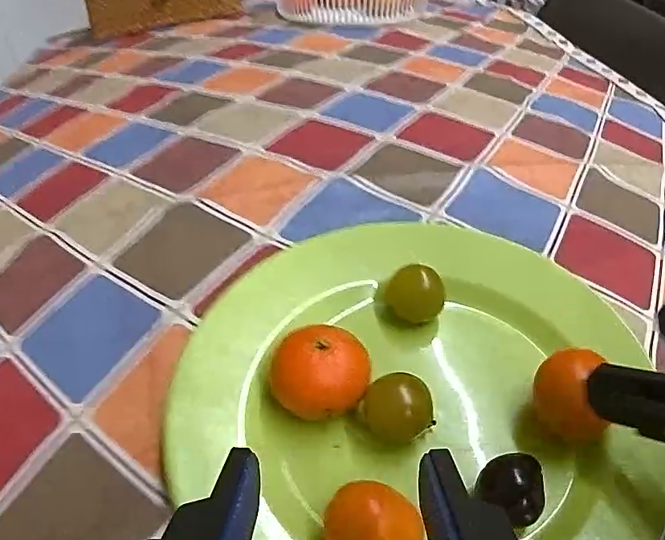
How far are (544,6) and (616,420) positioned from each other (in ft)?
2.720

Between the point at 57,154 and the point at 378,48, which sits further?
the point at 378,48

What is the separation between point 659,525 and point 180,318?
0.244 meters

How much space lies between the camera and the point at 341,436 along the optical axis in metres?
0.193

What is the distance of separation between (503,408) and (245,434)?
112 millimetres

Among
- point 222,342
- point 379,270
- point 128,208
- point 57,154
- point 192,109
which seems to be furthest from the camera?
point 192,109

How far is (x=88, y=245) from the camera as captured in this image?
0.976 ft

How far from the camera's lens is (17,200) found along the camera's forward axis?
349mm

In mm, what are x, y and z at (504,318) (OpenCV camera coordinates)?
(87, 23, 238)

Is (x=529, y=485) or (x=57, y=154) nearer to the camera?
(x=529, y=485)

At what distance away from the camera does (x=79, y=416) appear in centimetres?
20.5

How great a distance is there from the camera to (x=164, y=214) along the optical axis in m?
0.317

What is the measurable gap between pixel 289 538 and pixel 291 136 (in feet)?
1.020

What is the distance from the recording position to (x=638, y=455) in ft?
0.554

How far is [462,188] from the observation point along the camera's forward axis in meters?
0.335

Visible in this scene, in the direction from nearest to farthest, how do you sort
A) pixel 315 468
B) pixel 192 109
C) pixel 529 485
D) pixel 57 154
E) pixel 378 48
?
pixel 529 485 → pixel 315 468 → pixel 57 154 → pixel 192 109 → pixel 378 48

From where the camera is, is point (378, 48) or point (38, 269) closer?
point (38, 269)

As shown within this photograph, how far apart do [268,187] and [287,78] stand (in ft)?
0.691

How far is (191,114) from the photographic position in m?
0.434

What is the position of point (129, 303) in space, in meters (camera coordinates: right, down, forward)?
(-0.113, 0.016, 0.258)

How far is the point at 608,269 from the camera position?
27.8cm

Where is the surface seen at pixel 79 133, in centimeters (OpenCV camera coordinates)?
(-24.5, -14.1, 42.8)

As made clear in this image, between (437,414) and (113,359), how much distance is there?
0.160 metres
